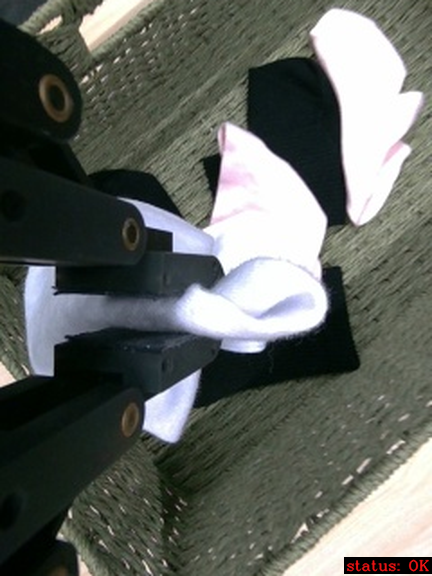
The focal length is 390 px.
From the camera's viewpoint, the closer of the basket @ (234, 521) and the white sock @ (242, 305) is the white sock.
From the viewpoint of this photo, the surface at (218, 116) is 0.287 meters away.
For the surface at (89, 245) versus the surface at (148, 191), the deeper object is the surface at (148, 191).
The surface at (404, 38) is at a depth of 0.282 meters.
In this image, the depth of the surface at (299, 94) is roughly 0.274 meters.
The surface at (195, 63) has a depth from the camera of 0.287 meters.
